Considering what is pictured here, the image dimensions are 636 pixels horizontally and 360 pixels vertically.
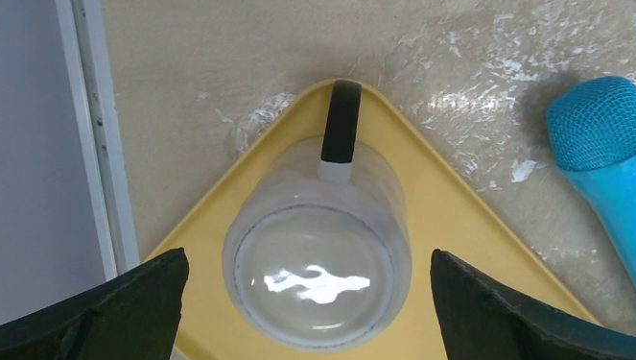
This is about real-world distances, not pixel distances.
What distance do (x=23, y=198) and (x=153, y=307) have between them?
8.02 inches

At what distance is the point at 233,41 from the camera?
237 mm

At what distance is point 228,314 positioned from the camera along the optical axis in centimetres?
28.8

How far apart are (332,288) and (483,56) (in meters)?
0.149

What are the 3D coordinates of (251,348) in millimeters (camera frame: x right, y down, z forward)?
(-47, 121, 294)

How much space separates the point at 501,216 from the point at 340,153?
13.2 cm

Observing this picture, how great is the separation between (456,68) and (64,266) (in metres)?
0.292

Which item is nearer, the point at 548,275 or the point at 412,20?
the point at 412,20

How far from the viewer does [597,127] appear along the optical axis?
183mm

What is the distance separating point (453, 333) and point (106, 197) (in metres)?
0.264

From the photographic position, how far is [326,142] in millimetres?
173

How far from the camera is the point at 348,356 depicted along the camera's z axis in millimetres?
286

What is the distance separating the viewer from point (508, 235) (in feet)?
0.807

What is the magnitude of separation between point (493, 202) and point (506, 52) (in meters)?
0.086

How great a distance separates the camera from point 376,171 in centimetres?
20.9

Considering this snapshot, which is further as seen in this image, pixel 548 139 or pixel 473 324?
pixel 548 139

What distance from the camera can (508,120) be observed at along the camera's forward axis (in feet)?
0.752

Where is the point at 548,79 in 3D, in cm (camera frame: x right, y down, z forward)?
(12.6, -5.5, 22.0)

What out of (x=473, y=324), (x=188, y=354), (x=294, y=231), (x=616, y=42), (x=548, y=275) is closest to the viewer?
(x=473, y=324)

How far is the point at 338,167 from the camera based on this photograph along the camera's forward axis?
0.549 feet

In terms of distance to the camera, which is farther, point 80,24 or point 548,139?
point 80,24

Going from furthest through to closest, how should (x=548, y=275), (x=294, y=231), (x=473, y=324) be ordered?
(x=548, y=275), (x=294, y=231), (x=473, y=324)

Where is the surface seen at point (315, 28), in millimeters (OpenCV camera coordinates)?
(-1, -84, 229)
